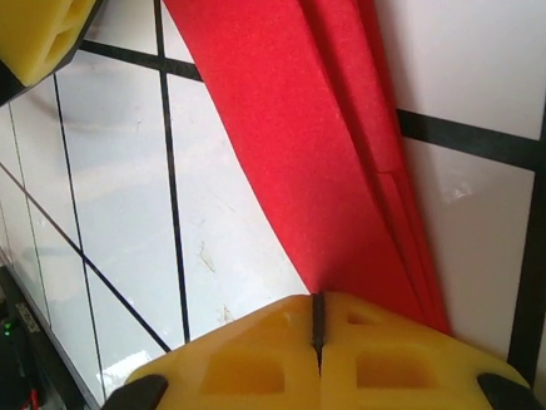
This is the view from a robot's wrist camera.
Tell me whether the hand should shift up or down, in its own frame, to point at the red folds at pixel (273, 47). Up
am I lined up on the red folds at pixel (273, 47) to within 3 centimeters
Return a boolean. False
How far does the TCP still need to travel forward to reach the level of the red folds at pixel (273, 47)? 13 millimeters
